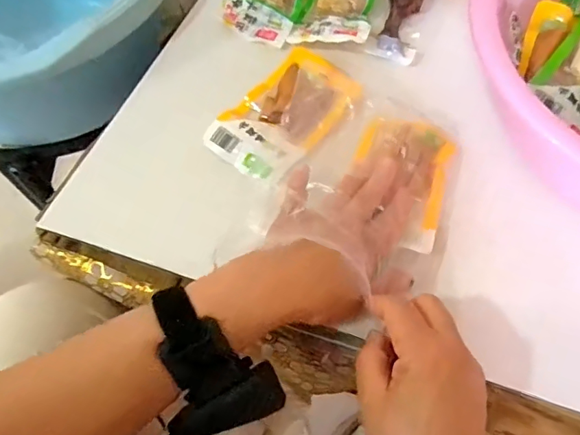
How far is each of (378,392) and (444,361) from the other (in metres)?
0.046

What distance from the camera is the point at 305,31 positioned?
48.1 centimetres

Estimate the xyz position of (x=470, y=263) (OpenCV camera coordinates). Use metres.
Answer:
(0.142, 0.036, 0.369)

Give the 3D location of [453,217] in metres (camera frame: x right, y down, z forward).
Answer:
(0.134, 0.000, 0.386)

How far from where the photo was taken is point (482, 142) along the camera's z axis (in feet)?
1.403

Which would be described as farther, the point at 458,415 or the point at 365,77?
the point at 365,77

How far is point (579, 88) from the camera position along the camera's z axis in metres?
0.373

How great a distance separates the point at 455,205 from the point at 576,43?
0.175 meters

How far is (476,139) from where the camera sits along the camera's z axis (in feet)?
1.409

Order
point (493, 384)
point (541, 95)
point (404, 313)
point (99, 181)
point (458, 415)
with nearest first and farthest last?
point (458, 415) < point (404, 313) < point (493, 384) < point (541, 95) < point (99, 181)

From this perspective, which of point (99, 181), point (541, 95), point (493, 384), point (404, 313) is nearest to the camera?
point (404, 313)

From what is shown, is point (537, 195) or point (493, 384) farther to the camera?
point (537, 195)

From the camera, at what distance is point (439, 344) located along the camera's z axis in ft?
0.851

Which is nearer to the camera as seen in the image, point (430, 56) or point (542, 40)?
point (542, 40)

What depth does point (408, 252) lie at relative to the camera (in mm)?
356

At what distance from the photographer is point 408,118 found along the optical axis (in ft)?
1.382

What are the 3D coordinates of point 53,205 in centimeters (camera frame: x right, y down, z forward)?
(-19.1, -0.9, 41.0)

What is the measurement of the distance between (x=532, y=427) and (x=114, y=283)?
0.338 meters

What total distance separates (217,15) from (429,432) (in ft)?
1.438

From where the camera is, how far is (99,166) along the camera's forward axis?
0.423 meters

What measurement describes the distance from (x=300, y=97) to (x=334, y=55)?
0.073 m

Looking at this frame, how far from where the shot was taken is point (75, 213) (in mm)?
412

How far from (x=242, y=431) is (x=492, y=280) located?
1.266 ft
